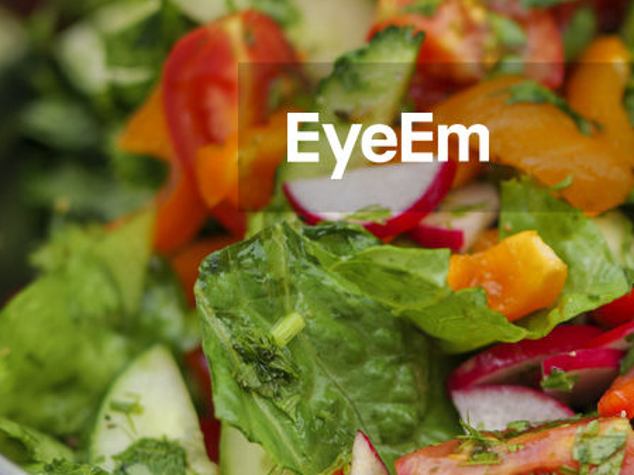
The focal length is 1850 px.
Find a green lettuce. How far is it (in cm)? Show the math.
Position in the image: (314, 351)
Opposite edges: (207, 257), (424, 446)
Size in the image = √((424 − 207)² + (446 − 257)²) = 288 px
Physical size ≈ 5.4 cm
Depth = focal length × physical size ÷ size in the image = 1850 × 5.4 ÷ 288 = 34.7 cm
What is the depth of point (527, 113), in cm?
37.9
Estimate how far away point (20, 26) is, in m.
0.44
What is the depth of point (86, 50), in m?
0.44
